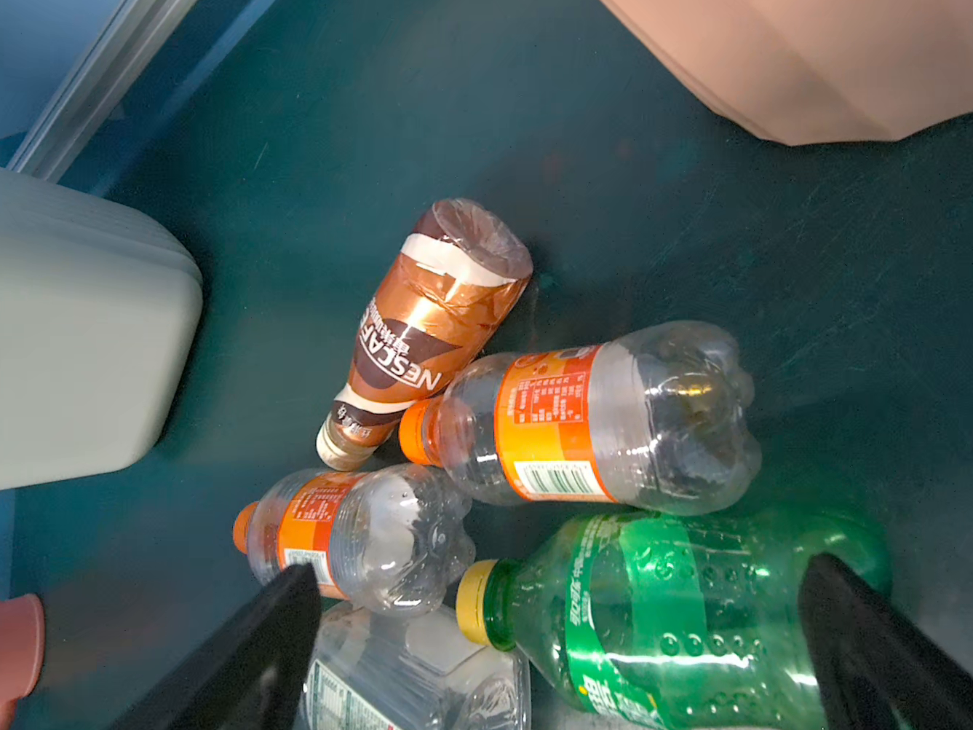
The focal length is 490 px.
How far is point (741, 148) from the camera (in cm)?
21.4
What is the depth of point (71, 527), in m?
0.52
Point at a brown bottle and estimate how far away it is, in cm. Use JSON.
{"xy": [449, 291], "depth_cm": 21.0}
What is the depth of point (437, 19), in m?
0.33
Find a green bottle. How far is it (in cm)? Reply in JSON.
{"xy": [648, 610], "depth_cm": 15.3}
